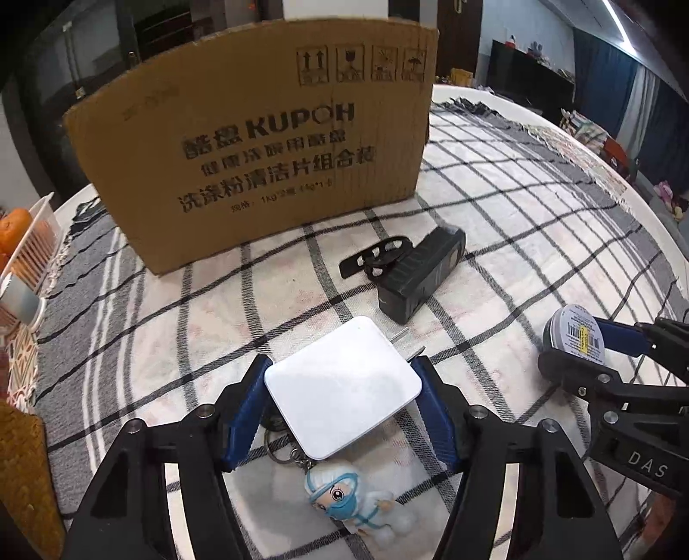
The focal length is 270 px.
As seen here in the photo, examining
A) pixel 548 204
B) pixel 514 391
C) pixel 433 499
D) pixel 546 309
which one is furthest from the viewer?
pixel 548 204

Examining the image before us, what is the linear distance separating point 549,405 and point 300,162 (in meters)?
0.22

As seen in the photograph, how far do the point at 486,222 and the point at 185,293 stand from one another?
9.86 inches

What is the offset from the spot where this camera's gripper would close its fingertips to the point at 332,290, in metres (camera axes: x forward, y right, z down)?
(0.036, -0.006, -0.036)

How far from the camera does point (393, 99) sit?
0.433 ft

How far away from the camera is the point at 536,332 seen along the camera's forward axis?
0.468ft

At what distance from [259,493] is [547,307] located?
0.723ft

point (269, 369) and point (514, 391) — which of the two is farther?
point (514, 391)

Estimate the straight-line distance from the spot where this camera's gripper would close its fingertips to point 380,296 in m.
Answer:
0.04

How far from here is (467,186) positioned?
0.23 metres

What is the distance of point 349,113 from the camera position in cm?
13.4

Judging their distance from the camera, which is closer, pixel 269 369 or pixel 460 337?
pixel 269 369

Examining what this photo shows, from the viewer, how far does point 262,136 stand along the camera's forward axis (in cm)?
12.7

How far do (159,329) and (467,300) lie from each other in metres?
0.21

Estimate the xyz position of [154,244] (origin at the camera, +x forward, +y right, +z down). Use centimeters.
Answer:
(15.1, -13.2, -3.5)

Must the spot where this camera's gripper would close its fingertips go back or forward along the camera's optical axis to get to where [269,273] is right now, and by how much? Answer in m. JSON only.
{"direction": "forward", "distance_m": 0.045}

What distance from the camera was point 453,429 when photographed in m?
0.07

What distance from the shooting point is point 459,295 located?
0.16 meters

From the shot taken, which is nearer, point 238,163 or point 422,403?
point 422,403

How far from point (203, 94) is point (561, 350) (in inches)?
9.09

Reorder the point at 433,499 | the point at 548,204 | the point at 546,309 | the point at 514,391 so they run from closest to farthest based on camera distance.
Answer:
the point at 433,499 < the point at 514,391 < the point at 546,309 < the point at 548,204

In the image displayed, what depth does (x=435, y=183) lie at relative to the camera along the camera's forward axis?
234mm

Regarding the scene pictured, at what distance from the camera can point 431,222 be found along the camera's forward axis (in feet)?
0.66

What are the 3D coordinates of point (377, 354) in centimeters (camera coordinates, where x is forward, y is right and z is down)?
(10.5, 1.5, 2.5)

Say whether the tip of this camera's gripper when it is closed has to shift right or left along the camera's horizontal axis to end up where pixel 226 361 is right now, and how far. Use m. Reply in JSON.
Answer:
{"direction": "left", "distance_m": 0.067}

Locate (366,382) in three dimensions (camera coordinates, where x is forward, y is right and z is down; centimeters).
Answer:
(9.8, 1.0, 3.5)

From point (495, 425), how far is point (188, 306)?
0.607ft
